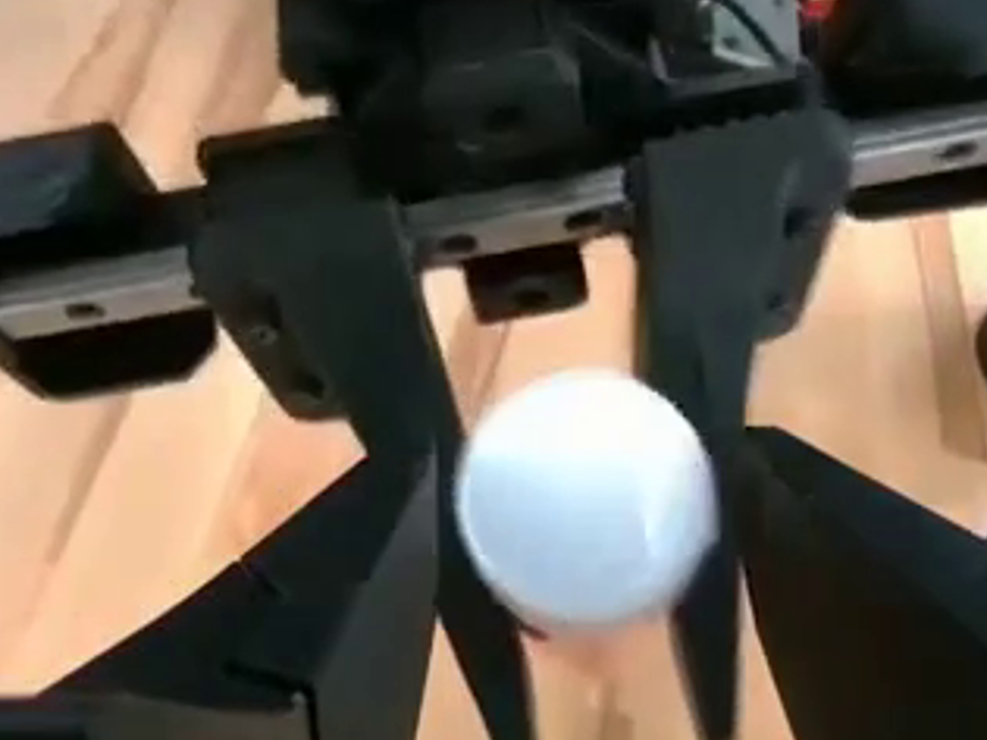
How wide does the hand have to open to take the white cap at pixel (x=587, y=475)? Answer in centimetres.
Looks like 2.7 cm.
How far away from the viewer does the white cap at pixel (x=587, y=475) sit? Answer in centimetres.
10.6 cm from the camera.
